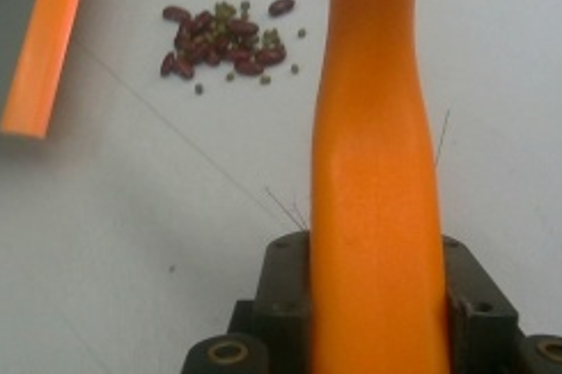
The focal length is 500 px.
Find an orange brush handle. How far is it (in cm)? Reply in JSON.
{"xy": [381, 368], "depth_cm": 7.7}
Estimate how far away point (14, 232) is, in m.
0.216
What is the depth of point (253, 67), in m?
0.257
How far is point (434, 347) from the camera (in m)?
0.078
